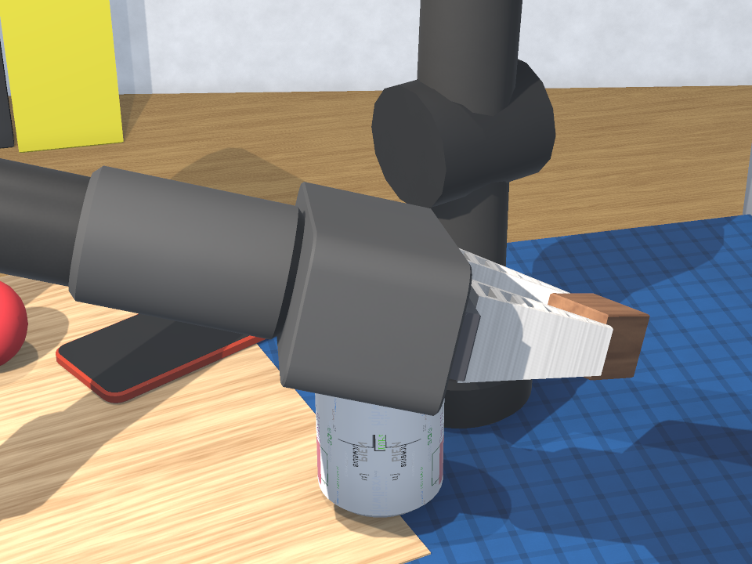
> Is the spot at [386, 258] nearer to the point the photo was taken from than the spot at [152, 116]?
Yes
> is the spot at [544, 275] nearer to camera compared to the spot at [193, 507]
No
> Measure how much further back the spot at [92, 385] is relative to the spot at [48, 262]. Roughly is fine. Write numbers in words.
Four hundred forty-four millimetres
> Distance, the spot at [152, 116] to the spot at [385, 205]? Roughly is fine. Write numbers in words.
Two thousand seven hundred seventy-seven millimetres
> How far from the spot at [92, 385] is the spot at [544, 275]? Roughly is fine. Write numbers in words.
Three hundred forty millimetres
> camera to the spot at [385, 205] distance pls
Roughly is fine. Write numbers in words.
Five hundred seventy-four millimetres
